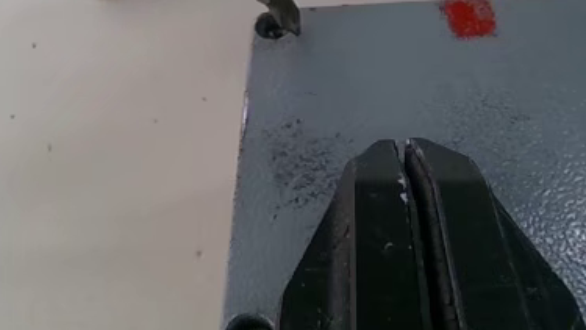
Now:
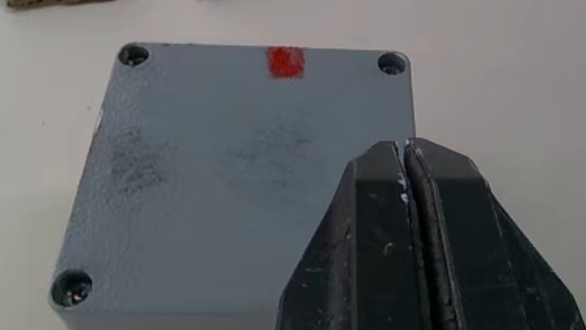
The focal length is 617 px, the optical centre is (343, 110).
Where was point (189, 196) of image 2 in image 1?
hidden
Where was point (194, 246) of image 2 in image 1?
hidden
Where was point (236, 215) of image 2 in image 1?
hidden
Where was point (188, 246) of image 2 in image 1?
hidden
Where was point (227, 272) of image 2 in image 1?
hidden
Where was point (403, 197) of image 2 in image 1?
on the gripper
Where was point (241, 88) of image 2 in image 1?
[420, 55]
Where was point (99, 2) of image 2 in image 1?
out of view
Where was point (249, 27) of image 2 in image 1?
out of view
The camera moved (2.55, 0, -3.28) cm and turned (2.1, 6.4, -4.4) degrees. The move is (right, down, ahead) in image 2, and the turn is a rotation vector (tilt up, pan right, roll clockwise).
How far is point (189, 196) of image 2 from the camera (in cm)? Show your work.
In image 1: hidden, so can't triangulate
Estimated depth ~ 12.6 cm
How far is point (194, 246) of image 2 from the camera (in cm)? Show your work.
In image 1: hidden, so can't triangulate
Estimated depth ~ 11.9 cm
